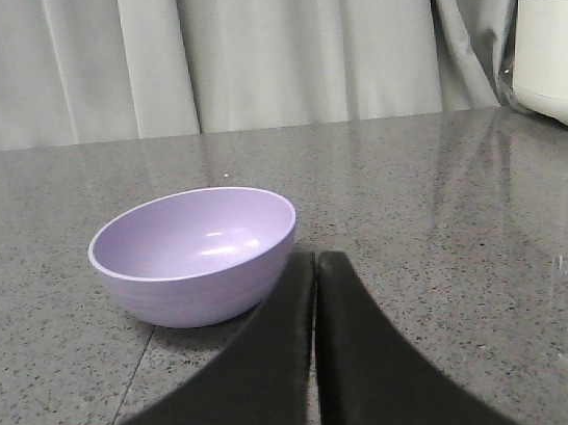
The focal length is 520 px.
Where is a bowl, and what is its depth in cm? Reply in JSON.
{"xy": [187, 260], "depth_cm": 38.8}
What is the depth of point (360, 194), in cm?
52.5
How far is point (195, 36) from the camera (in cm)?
77.6
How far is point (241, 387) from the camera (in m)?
0.067
